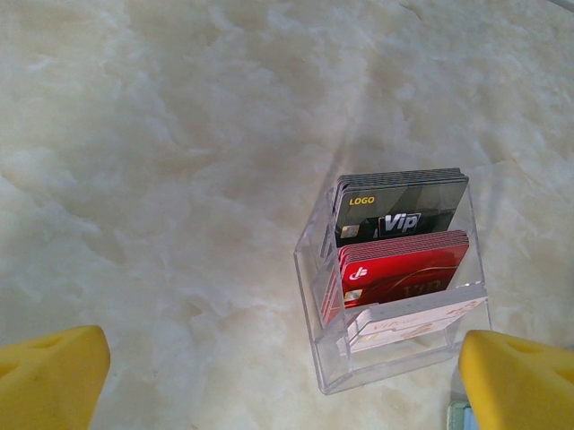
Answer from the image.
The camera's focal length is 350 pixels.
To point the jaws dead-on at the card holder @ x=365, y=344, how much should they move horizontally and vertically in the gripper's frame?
right: 52 mm, down: 98 mm
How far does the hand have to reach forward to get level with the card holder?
96 mm
